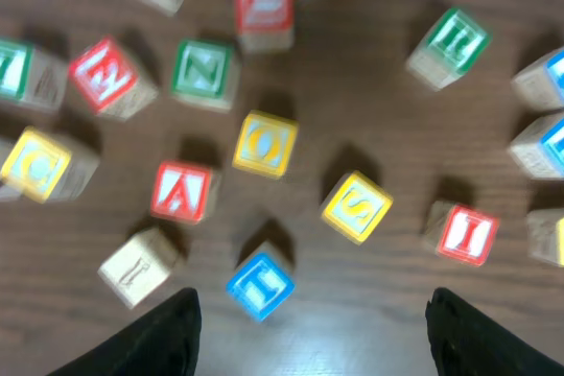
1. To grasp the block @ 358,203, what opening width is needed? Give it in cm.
Roughly 3.1 cm.
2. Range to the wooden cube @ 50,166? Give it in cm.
Depth: 18.7 cm.
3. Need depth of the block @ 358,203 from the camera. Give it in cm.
That's 19.6 cm.
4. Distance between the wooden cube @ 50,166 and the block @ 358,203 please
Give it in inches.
It comes to 6.9 in.
